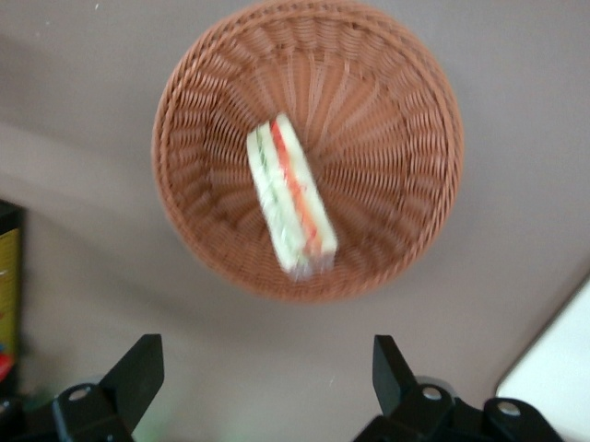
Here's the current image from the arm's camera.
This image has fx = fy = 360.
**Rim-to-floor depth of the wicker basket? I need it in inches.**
1.8

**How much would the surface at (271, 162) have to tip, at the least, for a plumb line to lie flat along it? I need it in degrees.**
40

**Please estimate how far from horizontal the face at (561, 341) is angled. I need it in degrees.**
2

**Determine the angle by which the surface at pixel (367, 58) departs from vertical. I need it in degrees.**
33

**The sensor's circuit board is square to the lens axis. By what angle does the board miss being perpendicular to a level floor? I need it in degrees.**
68

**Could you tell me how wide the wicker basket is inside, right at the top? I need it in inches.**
10.8

